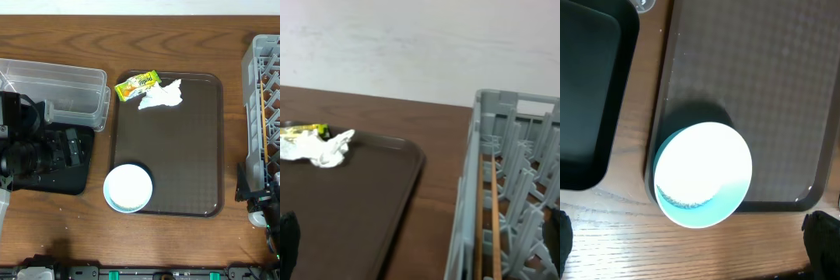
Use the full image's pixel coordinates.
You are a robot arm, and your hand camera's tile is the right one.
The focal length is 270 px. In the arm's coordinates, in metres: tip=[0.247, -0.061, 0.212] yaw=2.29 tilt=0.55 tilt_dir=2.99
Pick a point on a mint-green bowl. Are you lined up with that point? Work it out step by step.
Mint-green bowl: at (703, 173)
Going straight down, the gripper lands at: (600, 139)
Error right in the image ≈ 0.121 m
Error up in the image ≈ -0.047 m
Image right, in the arm's axes = (cos(yaw), sin(yaw)) = (cos(2.29), sin(2.29)) = (-0.659, 0.752)
Image up, in the arm's axes = (-sin(yaw), cos(yaw)) = (-0.752, -0.659)
Move = error right × image right + error up × image up = 0.121 × (-0.659, 0.752) + (-0.047) × (-0.752, -0.659) = (-0.044, 0.122) m
Goal = tip + move = (0.247, -0.061) + (-0.044, 0.122) = (0.203, 0.061) m
Distance to move = √((-0.044)² + 0.122²) = 0.130 m
Lined up (within 0.02 m)? 0.130 ≥ 0.02, so no
